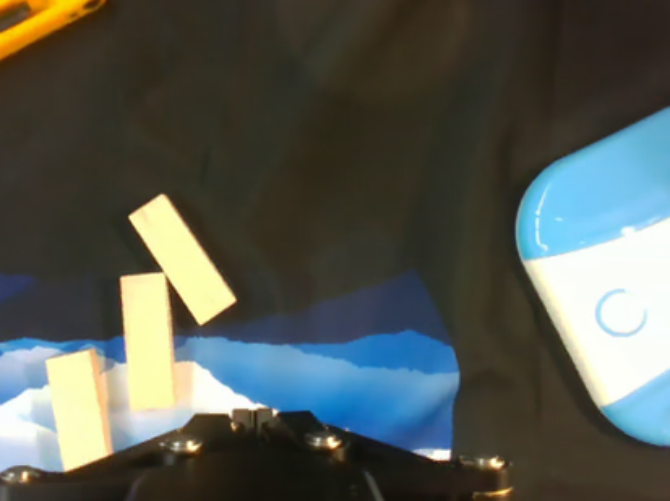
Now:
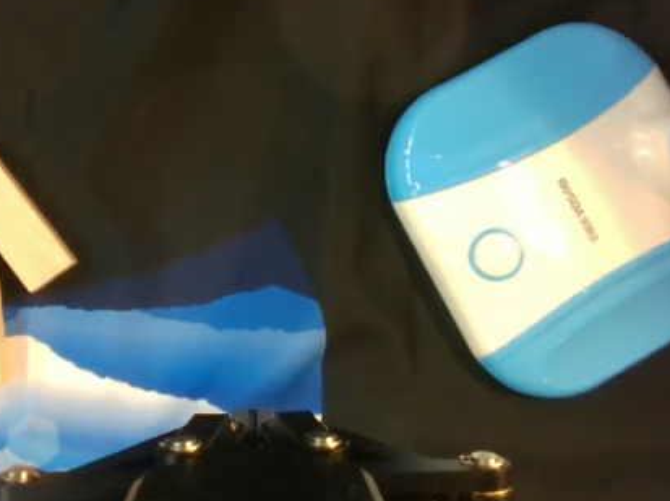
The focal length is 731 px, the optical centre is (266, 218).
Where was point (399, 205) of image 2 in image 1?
[529, 263]
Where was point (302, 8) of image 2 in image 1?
[443, 83]
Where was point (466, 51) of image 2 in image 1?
[593, 124]
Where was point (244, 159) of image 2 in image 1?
[387, 216]
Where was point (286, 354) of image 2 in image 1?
[421, 393]
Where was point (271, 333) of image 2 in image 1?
[407, 373]
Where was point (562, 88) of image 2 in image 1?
out of view
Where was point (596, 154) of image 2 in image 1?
out of view
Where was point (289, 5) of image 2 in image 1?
[432, 80]
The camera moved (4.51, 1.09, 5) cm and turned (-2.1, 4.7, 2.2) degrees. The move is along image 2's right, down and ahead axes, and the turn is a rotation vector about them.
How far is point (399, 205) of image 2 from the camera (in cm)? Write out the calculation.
Same point in image 1: (529, 263)
Lens distortion: small
Without the rotation = (529, 263) rotated by (2.1, -4.7, -2.2) degrees = (464, 227)
Disparity in x = 464 - 399 = 65 px
Pixels from centre = 464 - 266 = 198 px
Depth = (focal length × move right - pixels from centre × move ahead) / disparity = (731 × 4.51 - 198 × 5) / 65 = (3296.81 - 990) / 65 = 2306.81 / 65 = 35.5 cm
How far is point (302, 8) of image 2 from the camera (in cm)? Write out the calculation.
Same point in image 1: (443, 83)
Lens distortion: small
Without the rotation = (443, 83) rotated by (2.1, -4.7, -2.2) degrees = (376, 52)
Disparity in x = 376 - 302 = 74 px
Pixels from centre = 376 - 266 = 110 px
Depth = (focal length × move right - pixels from centre × move ahead) / disparity = (731 × 4.51 - 110 × 5) / 74 = (3296.81 - 550) / 74 = 2746.81 / 74 = 37.1 cm
